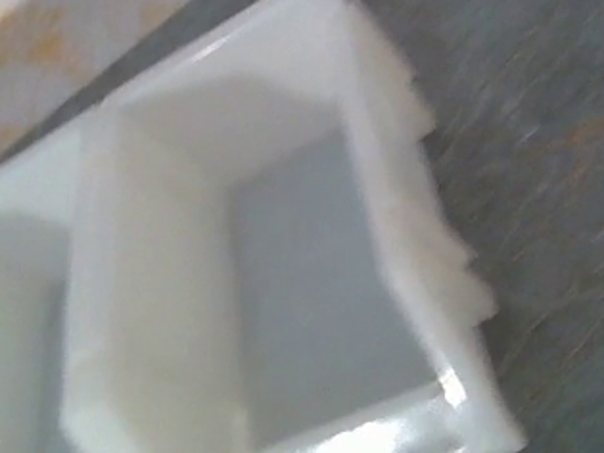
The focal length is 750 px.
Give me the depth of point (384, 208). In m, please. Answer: 0.214 m
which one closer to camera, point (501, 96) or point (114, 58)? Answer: point (501, 96)
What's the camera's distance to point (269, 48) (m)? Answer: 0.301 m
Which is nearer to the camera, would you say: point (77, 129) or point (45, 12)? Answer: point (77, 129)
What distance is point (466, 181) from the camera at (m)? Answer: 0.299 m
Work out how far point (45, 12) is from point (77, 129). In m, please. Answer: 0.212 m
